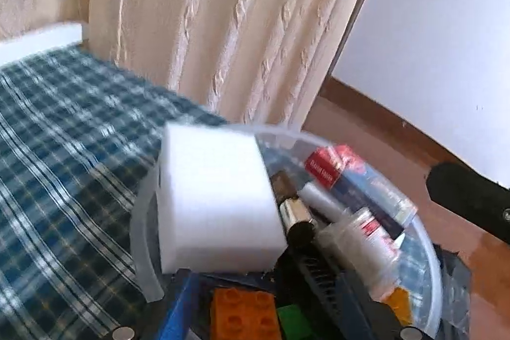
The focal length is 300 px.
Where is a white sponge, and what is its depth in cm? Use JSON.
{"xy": [219, 220], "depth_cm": 14.0}
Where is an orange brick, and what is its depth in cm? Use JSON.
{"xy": [243, 318], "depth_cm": 13.7}
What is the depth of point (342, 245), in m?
0.175
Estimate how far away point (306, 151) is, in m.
0.285
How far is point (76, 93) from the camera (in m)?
0.273
